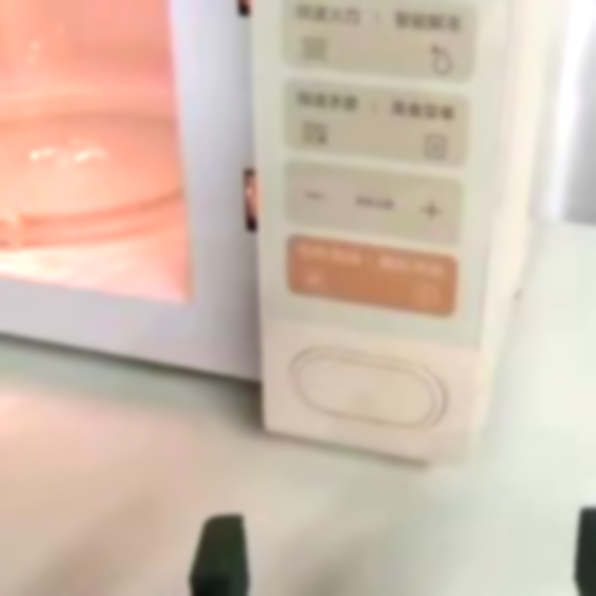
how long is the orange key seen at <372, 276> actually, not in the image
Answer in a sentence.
From one end to the other, the orange key seen at <372, 276> is roughly 5.8 centimetres.

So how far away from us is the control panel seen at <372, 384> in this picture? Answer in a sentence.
The control panel seen at <372, 384> is at a depth of 30.1 centimetres.

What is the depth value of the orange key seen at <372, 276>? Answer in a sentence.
The distance from the camera to the orange key seen at <372, 276> is 28.1 centimetres.

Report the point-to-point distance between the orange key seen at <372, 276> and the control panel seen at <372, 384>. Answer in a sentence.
The distance from the orange key seen at <372, 276> to the control panel seen at <372, 384> is 4.4 centimetres.

